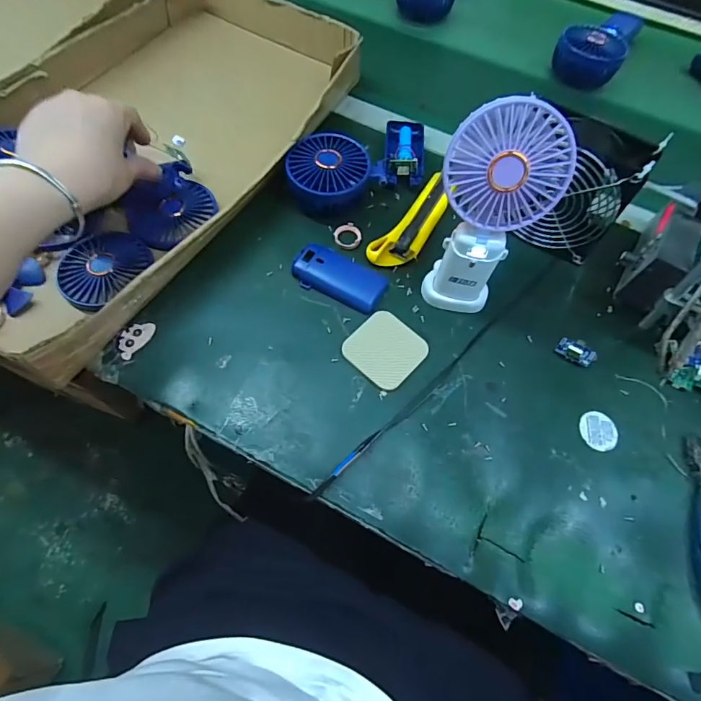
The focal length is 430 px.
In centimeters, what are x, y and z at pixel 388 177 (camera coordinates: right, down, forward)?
(4.2, -19.1, 47.3)

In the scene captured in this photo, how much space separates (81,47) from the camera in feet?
1.639

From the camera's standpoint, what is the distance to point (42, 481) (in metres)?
0.988

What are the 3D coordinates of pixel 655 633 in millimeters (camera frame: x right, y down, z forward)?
(223, 207, 313)

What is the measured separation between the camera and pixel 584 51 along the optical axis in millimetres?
552

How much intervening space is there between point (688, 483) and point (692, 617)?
100 millimetres

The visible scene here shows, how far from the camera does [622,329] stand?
414mm

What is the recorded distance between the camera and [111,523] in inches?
39.06

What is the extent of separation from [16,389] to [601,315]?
1.241 meters

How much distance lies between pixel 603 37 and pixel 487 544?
63.5 cm

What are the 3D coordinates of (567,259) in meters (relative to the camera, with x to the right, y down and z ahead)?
(0.227, -0.094, 0.447)

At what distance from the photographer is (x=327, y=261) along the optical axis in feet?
1.404

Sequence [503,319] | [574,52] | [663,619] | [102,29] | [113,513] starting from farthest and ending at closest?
1. [113,513]
2. [574,52]
3. [102,29]
4. [503,319]
5. [663,619]

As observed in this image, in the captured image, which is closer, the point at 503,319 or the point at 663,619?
the point at 663,619

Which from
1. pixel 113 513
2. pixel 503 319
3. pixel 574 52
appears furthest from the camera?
pixel 113 513

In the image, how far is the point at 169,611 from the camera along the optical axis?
1.415 ft

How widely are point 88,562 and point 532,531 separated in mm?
1015

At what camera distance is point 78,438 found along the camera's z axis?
1.145 m

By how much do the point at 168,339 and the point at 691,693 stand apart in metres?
0.491

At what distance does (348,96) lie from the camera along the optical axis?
54.5 centimetres

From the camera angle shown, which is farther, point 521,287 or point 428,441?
point 521,287

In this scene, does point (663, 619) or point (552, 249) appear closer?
point (663, 619)

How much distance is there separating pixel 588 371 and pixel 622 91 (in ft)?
1.402
